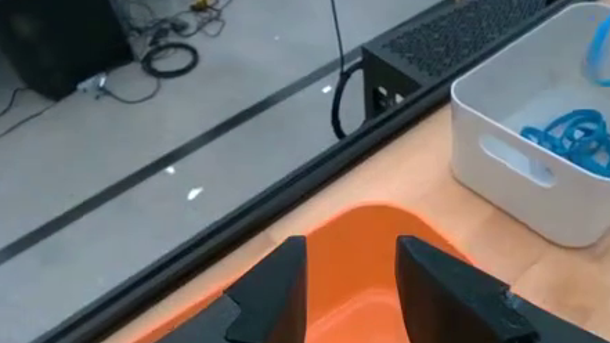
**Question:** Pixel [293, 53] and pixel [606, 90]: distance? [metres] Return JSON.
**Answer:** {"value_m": 1.86}

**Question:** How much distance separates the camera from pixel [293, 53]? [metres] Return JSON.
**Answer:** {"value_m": 2.18}

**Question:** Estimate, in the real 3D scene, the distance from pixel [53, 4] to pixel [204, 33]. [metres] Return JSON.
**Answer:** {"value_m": 0.71}

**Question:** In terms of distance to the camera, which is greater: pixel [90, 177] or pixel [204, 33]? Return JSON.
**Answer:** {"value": "pixel [204, 33]"}

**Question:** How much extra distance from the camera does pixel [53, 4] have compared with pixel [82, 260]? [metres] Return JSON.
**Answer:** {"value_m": 0.52}

